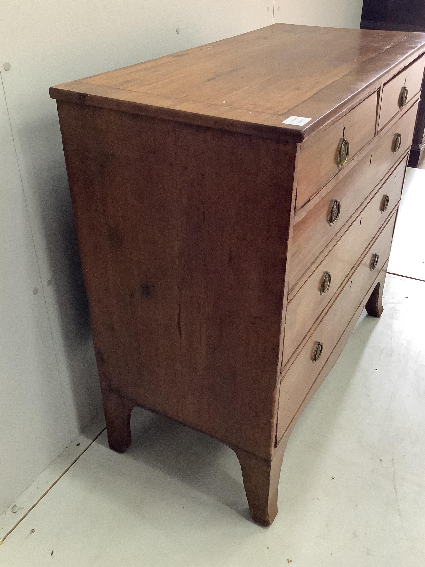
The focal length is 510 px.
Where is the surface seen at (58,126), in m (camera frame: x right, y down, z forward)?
(-0.34, -0.35, 1.14)

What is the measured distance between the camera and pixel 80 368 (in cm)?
142

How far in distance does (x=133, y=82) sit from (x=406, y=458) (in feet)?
3.94

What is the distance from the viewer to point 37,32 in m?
1.02

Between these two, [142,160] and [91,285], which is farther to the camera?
[91,285]

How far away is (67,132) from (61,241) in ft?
1.02

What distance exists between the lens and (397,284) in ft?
7.18

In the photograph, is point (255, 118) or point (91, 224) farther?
point (91, 224)

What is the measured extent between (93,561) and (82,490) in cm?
20

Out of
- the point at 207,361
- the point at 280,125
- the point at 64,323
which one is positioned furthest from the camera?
the point at 64,323

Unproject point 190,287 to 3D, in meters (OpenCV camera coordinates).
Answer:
(-0.04, 0.01, 1.04)

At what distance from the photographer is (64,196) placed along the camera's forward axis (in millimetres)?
1211

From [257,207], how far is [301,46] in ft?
2.24

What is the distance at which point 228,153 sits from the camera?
0.85m

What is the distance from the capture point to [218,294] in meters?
1.01

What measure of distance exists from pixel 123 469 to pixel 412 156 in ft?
8.98

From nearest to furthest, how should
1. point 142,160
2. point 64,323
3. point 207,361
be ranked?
point 142,160
point 207,361
point 64,323

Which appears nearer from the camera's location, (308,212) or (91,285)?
(308,212)

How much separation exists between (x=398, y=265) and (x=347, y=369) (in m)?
0.79

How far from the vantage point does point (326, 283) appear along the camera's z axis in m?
1.17

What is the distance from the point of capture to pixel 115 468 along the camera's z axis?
4.62ft

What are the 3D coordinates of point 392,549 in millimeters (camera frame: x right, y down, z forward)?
(424, 626, 1208)

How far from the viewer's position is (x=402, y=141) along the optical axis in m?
1.58
